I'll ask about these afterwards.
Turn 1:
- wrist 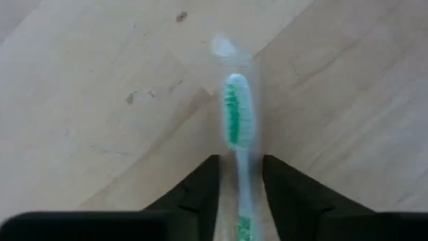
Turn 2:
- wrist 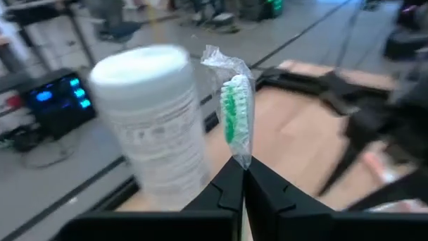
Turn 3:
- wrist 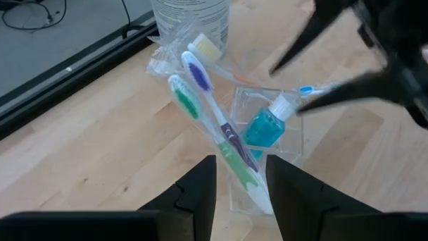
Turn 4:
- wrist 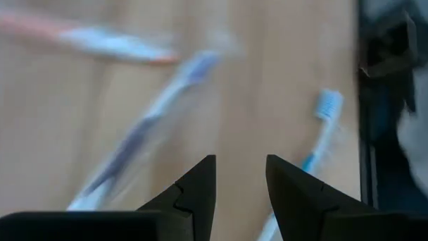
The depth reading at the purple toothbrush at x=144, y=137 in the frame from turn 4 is 16.1 cm.
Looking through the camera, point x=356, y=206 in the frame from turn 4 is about 5.9 cm away.
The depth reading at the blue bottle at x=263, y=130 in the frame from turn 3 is 24.5 cm.
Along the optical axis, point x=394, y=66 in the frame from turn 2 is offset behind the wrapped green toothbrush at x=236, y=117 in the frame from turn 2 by 229.3 cm.
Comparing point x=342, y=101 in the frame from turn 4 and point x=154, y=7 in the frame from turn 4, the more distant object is point x=342, y=101 in the frame from turn 4.
